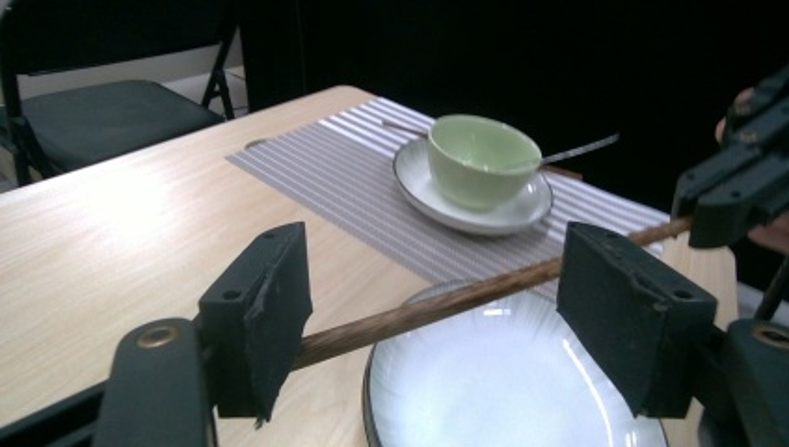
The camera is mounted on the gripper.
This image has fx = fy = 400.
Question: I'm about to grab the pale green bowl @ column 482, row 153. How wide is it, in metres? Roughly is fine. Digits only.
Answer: 0.10

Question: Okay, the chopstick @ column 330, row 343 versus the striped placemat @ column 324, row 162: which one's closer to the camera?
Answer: chopstick

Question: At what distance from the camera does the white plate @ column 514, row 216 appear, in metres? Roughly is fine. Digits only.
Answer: 0.44

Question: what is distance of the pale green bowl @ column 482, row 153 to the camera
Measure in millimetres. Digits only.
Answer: 473

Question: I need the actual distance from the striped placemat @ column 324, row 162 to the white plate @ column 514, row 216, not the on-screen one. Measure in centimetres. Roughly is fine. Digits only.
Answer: 23

